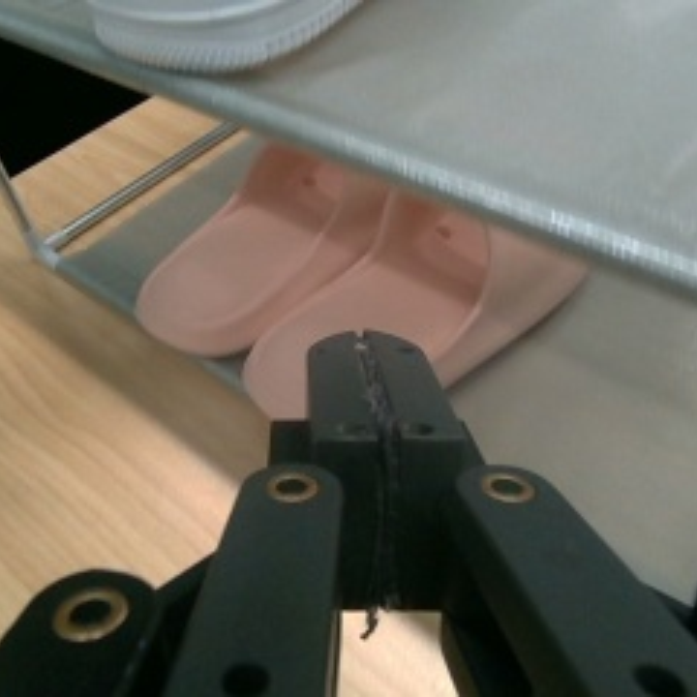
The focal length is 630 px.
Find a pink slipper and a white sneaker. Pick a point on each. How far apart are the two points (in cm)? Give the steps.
Pink slipper: at (291, 227), depth ≈ 40.4 cm
White sneaker: at (181, 36), depth ≈ 20.4 cm
Gap across the image ≈ 4.0 cm
Depth gap = 40.4 − 20.4 = 20.0 cm
Total distance = √(gap across the image² + depth gap²) = √(4.0² + 20.0²) = 20.4 cm
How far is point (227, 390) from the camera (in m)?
0.37
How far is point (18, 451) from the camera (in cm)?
35.5
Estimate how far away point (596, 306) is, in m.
0.37
